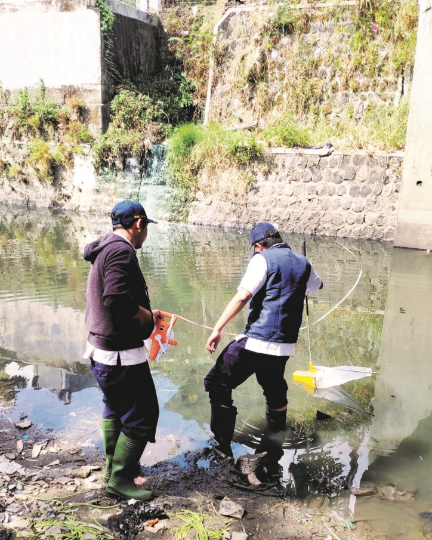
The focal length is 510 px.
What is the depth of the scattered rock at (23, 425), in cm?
413.3
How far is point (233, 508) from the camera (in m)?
3.129
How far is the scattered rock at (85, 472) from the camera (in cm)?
351.0
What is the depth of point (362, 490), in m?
3.434
